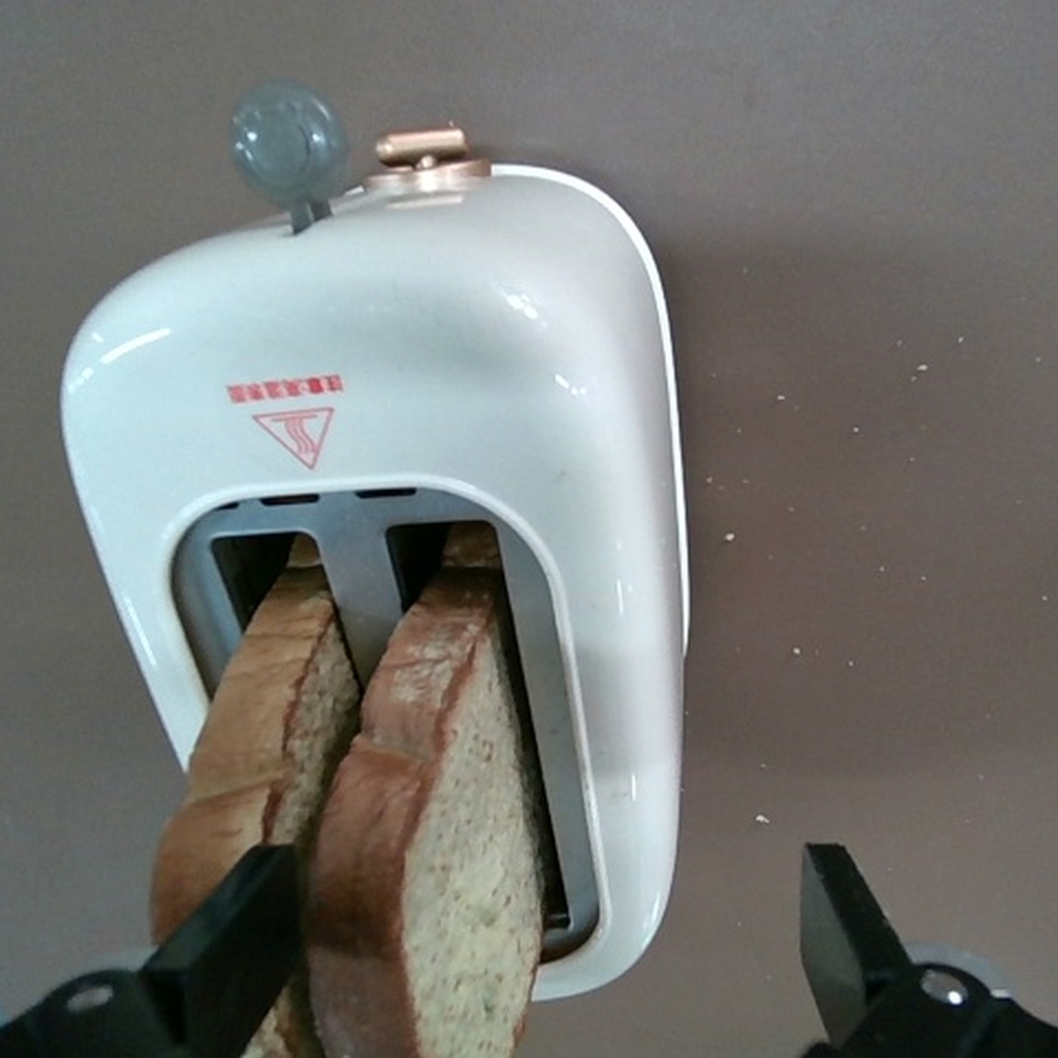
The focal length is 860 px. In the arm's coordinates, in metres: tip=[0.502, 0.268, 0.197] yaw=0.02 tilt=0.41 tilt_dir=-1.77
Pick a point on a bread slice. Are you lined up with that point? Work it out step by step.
Bread slice: at (426, 915)
Spot straight below the gripper: (578, 719)
Offset right in the image ≈ -0.022 m
Offset up in the image ≈ -0.004 m
Image right, in the arm's axes = (cos(yaw), sin(yaw)) = (cos(0.02), sin(0.02)) = (1.000, 0.020)
Image up, in the arm's axes = (-sin(yaw), cos(yaw)) = (-0.020, 1.000)
Move = offset right × image right + offset up × image up = -0.022 × (1.000, 0.020) + (-0.004) × (-0.020, 1.000) = (-0.022, -0.004) m
Goal = tip + move = (0.502, 0.268) + (-0.022, -0.004) = (0.480, 0.264) m
Distance to move = √((-0.022)² + (-0.004)²) = 0.022 m
Lined up (within 0.02 m)? 0.022 ≥ 0.02, so no
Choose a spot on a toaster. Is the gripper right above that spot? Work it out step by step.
Toaster: at (426, 351)
Spot straight below the gripper: (578, 719)
Offset right in the image ≈ -0.027 m
Offset up in the image ≈ 0.088 m
Image right, in the arm's axes = (cos(yaw), sin(yaw)) = (cos(0.02), sin(0.02)) = (1.000, 0.020)
Image up, in the arm's axes = (-sin(yaw), cos(yaw)) = (-0.020, 1.000)
Move = offset right × image right + offset up × image up = -0.027 × (1.000, 0.020) + 0.088 × (-0.020, 1.000) = (-0.029, 0.087) m
Goal = tip + move = (0.502, 0.268) + (-0.029, 0.087) = (0.473, 0.355) m
Distance to move = √((-0.029)² + 0.087²) = 0.092 m
Lined up (within 0.02 m)? 0.092 ≥ 0.02, so no
